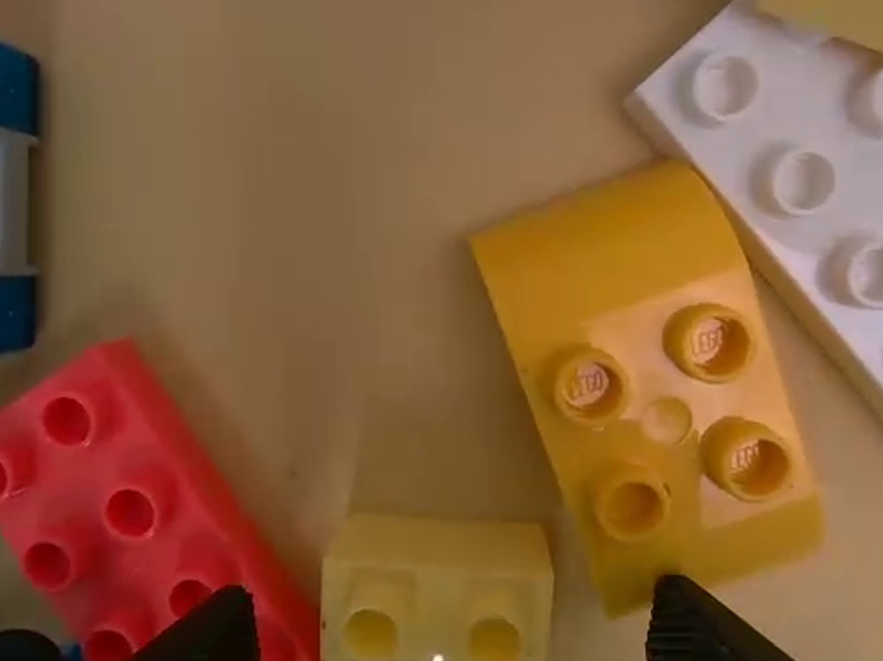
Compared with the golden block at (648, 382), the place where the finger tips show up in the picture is lower.
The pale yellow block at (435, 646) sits 0.2 inches from the gripper's fingertips.
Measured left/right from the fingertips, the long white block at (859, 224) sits 2.2 inches to the right.
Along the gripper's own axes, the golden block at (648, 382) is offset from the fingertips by 1.0 inches to the right, 1.2 inches up and 0.5 inches forward.
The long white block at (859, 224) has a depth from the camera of 3.8 inches.
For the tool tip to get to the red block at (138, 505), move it 1.9 inches to the left, 0.3 inches up and 0.6 inches forward.
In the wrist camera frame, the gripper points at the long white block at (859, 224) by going up.
